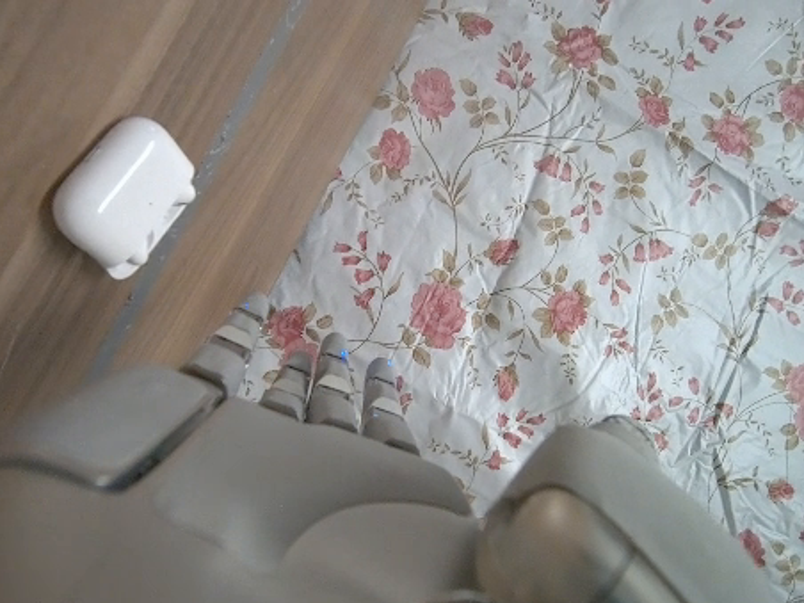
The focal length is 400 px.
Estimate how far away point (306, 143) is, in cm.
37.4
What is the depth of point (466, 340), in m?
0.545
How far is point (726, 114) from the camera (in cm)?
55.1
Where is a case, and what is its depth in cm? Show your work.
Position in the image: (121, 196)
Endpoints: (80, 248), (175, 144)
Span in the image = sqrt((175 - 80)^2 + (248 - 144)^2) = 141 px
True span ≈ 5.8 cm
Depth = focal length * true span / span in the image = 400 * 5.8 / 141 = 16.5 cm
